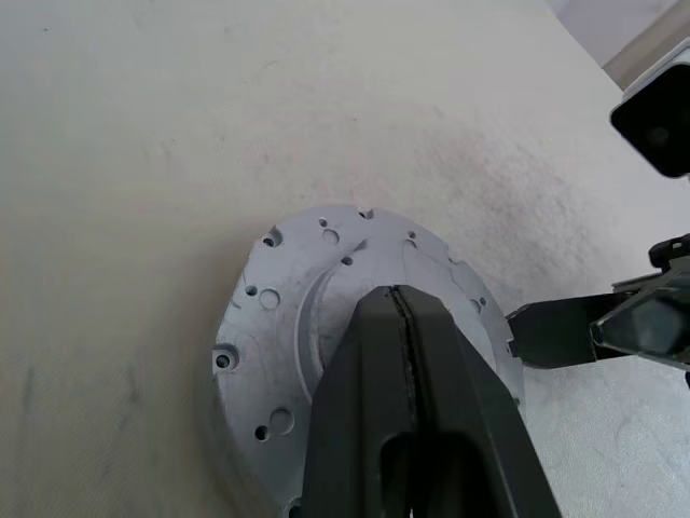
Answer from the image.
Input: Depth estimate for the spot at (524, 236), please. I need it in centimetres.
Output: Its depth is about 23.5 cm.
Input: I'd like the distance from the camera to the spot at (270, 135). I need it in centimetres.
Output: Approximately 17.6 cm.
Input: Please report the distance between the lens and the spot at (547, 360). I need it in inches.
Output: Its depth is about 6.4 in.
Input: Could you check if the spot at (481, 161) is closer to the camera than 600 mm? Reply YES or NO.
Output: YES
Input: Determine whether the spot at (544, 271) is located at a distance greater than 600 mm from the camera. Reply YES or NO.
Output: NO
